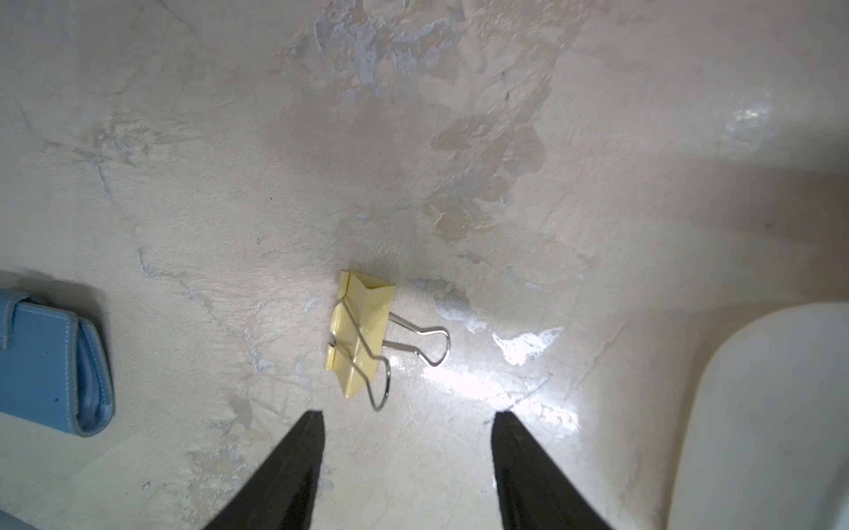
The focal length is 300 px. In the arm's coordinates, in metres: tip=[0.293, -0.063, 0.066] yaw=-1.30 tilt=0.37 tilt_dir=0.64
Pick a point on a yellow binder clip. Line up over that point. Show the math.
Yellow binder clip: at (364, 297)
Going straight down, the gripper lands at: (426, 350)
Offset right in the image: about -0.026 m
Offset up in the image: about 0.028 m
Image right, in the arm's axes = (cos(yaw), sin(yaw)) = (cos(-1.30), sin(-1.30)) = (0.267, -0.964)
Image up, in the arm's axes = (-sin(yaw), cos(yaw)) = (0.964, 0.267)
Move = offset right * image right + offset up * image up = -0.026 * (0.267, -0.964) + 0.028 * (0.964, 0.267) = (0.020, 0.033) m
New position = tip + move = (0.293, -0.063) + (0.020, 0.033) = (0.313, -0.030) m
Distance to move = sqrt(0.020^2 + 0.033^2) = 0.039 m
Lined up already (within 0.02 m)? 0.039 >= 0.02, so no
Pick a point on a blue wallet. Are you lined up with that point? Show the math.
Blue wallet: at (66, 343)
Going straight down, the gripper lands at: (426, 350)
Offset right in the image: about -0.202 m
Offset up in the image: about -0.003 m
Image right, in the arm's axes = (cos(yaw), sin(yaw)) = (cos(-1.30), sin(-1.30)) = (0.267, -0.964)
Image up, in the arm's axes = (-sin(yaw), cos(yaw)) = (0.964, 0.267)
Move = offset right * image right + offset up * image up = -0.202 * (0.267, -0.964) + (-0.003) * (0.964, 0.267) = (-0.057, 0.194) m
New position = tip + move = (0.293, -0.063) + (-0.057, 0.194) = (0.236, 0.131) m
Distance to move = sqrt((-0.057)^2 + 0.194^2) = 0.202 m
Lined up (within 0.02 m)? 0.202 >= 0.02, so no
